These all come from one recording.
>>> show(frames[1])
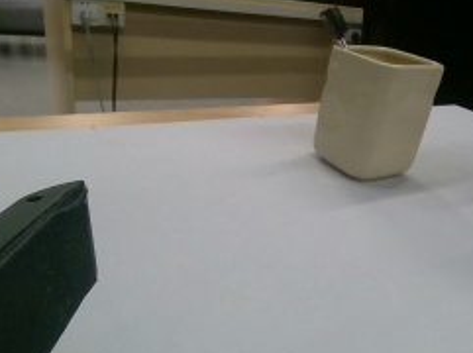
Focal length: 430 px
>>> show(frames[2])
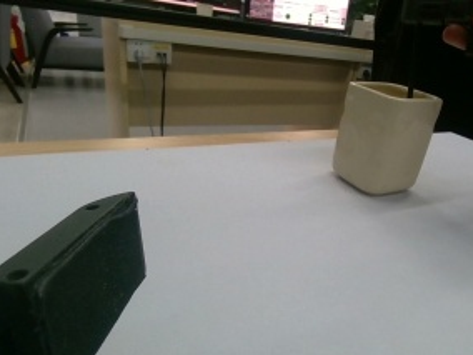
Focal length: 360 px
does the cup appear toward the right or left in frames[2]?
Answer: right
